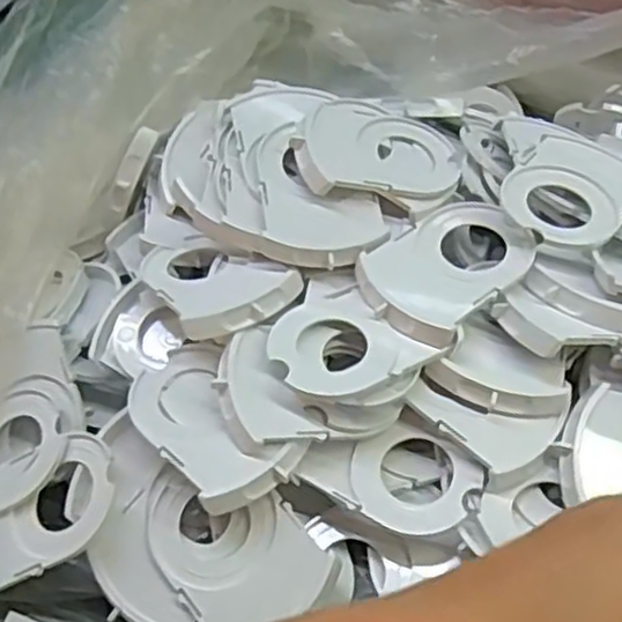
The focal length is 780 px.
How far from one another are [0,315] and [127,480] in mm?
103

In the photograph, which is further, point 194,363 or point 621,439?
point 194,363

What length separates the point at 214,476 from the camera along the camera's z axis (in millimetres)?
312

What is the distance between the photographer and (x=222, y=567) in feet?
1.06

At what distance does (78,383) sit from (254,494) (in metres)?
0.11

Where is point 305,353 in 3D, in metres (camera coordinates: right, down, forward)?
(-0.002, 0.018, 0.330)

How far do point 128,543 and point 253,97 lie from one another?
0.22 metres

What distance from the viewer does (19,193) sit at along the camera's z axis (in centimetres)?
38.9

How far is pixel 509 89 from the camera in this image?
1.717 ft

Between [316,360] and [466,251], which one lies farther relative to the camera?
[466,251]

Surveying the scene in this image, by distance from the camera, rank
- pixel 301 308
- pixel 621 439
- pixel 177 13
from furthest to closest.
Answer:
pixel 177 13, pixel 301 308, pixel 621 439

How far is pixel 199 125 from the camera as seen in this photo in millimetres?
422

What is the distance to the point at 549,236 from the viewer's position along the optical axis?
0.34 m

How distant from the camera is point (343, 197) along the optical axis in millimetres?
365

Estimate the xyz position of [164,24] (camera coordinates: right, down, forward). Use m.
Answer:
(-0.085, -0.166, 0.455)

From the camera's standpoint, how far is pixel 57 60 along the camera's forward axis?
425 mm

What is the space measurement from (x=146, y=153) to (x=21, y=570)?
21.1 centimetres

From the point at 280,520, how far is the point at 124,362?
0.349 ft

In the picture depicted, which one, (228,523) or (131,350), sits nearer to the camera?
(228,523)

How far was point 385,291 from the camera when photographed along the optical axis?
34.5 cm

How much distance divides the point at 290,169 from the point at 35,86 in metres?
0.15

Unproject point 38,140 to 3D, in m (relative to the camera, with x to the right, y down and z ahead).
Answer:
(-0.136, -0.085, 0.394)

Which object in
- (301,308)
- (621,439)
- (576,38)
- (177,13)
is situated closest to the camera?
(621,439)
